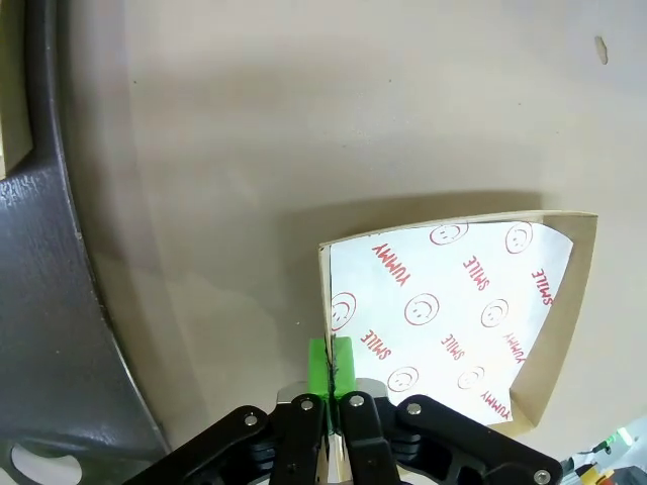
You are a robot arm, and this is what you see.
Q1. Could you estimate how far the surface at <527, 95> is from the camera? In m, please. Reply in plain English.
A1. From where the picture was taken, the surface at <527, 95> is about 0.142m away.

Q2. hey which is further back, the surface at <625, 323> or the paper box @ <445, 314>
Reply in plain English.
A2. Of the surface at <625, 323> and the paper box @ <445, 314>, the one farther from the camera is the surface at <625, 323>.

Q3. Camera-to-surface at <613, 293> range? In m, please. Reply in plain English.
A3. The range from the camera to the surface at <613, 293> is 0.191m.

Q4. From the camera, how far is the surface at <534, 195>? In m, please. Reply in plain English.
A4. The range from the camera to the surface at <534, 195> is 0.160m.

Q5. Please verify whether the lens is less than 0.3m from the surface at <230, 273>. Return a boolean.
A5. True

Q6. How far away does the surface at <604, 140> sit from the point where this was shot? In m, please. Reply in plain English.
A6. The surface at <604, 140> sits 0.153m from the camera.

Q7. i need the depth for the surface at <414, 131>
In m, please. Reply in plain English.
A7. Judging by eye, the surface at <414, 131> is 0.145m from the camera.

